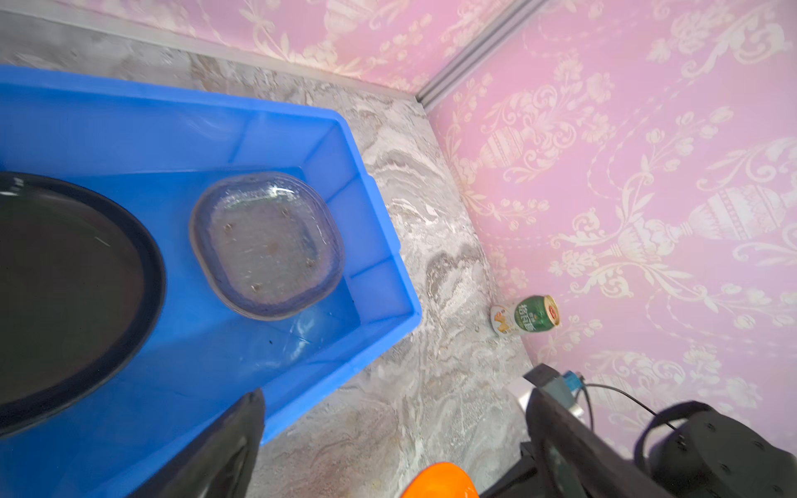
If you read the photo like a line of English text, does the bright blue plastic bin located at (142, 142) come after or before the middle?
Before.
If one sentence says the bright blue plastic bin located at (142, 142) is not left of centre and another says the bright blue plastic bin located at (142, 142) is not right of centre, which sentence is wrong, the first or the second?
The first.
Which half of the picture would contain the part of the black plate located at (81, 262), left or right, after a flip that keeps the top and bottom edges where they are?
Right.
